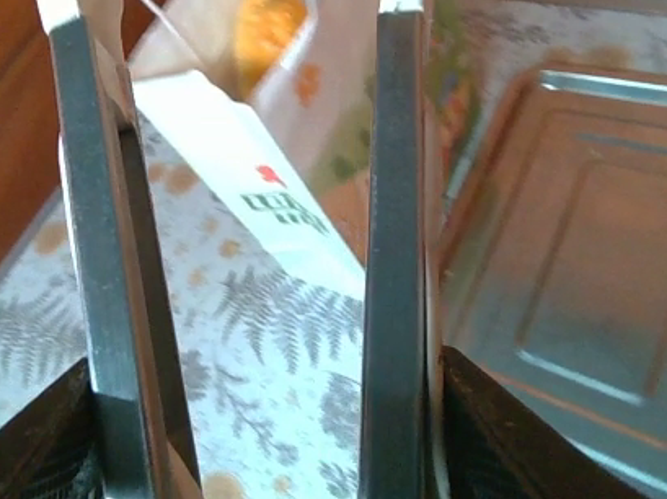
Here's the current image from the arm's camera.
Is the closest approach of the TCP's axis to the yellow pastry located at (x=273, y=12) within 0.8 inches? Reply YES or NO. NO
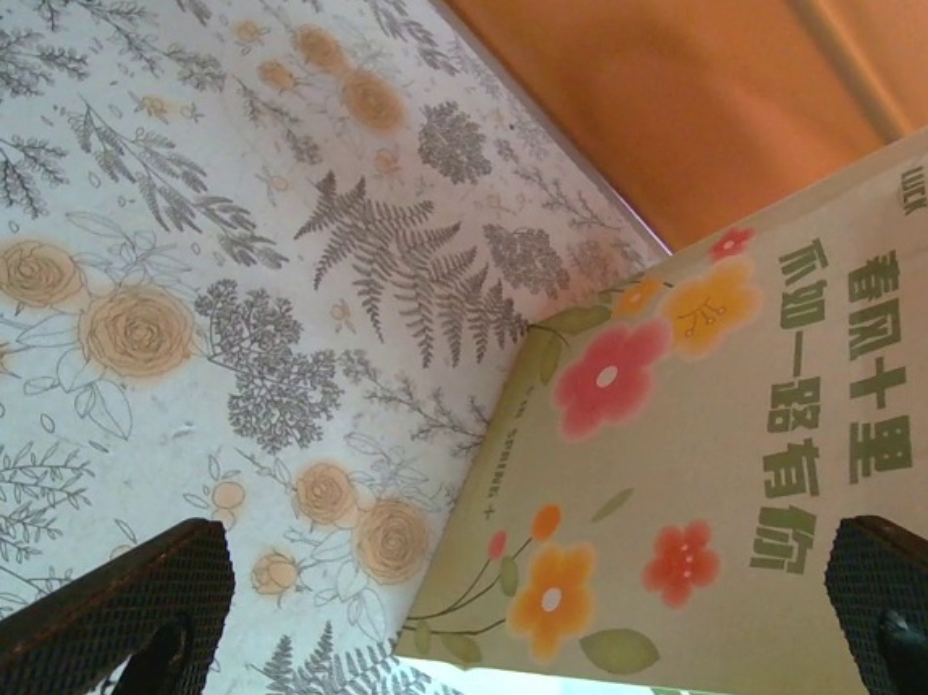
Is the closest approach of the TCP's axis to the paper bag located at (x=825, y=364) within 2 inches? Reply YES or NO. NO
